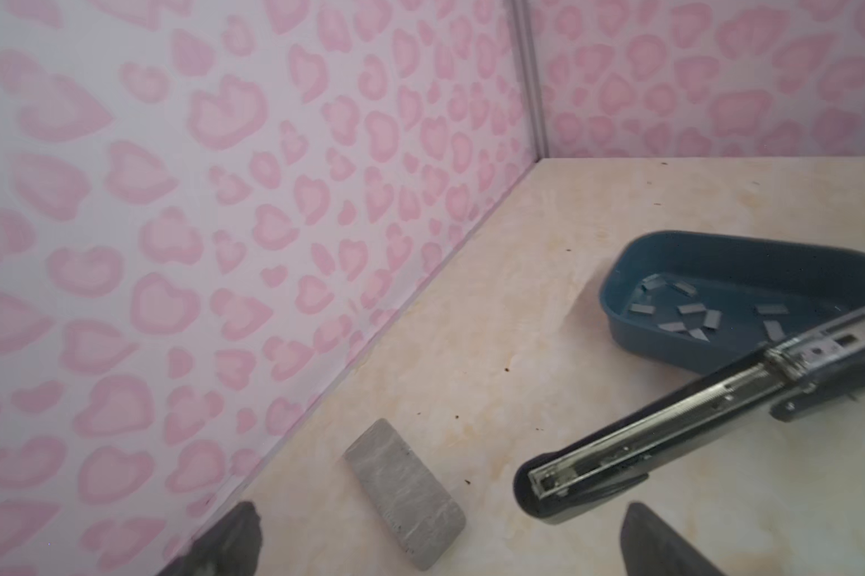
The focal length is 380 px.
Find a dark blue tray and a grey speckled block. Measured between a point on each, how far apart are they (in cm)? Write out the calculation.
Dark blue tray: at (742, 273), depth: about 45.6 cm
Grey speckled block: at (422, 515), depth: about 38.2 cm
Gap across the image: about 45.3 cm
Depth gap = 45.6 - 38.2 = 7.4 cm
Distance = sqrt(gap across the image^2 + depth gap^2) = sqrt(45.3^2 + 7.4^2) = 45.9 cm
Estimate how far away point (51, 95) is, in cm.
35.4
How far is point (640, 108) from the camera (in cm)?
74.7
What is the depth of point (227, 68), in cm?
44.9
